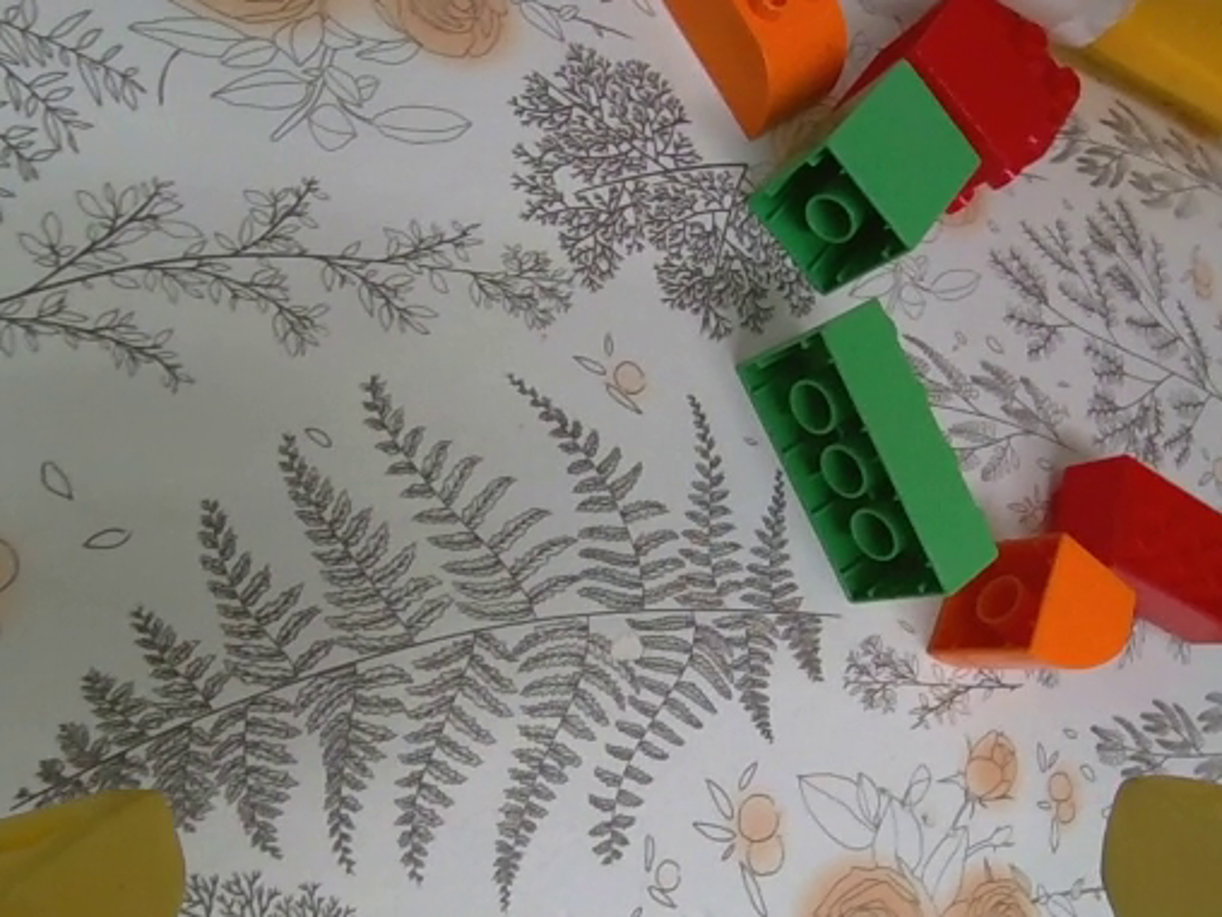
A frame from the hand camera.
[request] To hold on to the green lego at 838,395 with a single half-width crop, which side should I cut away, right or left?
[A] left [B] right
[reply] A
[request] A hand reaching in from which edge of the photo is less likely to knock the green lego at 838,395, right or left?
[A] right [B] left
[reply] B
